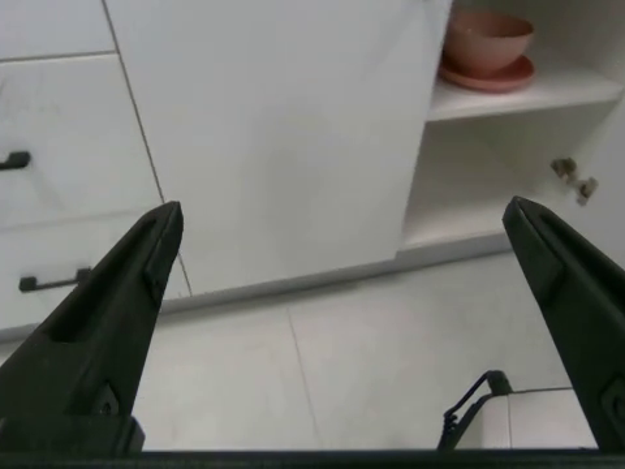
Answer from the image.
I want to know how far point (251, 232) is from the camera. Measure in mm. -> 635 millimetres
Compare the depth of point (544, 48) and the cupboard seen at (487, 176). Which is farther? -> the cupboard seen at (487, 176)
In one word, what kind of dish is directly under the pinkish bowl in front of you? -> Plate
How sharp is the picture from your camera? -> The image is somewhat soft and blurry.
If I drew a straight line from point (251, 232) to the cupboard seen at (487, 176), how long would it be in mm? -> 550 millimetres
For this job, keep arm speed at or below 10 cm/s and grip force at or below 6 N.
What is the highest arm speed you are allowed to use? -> 10 cm/s
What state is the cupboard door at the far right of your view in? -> Swung open
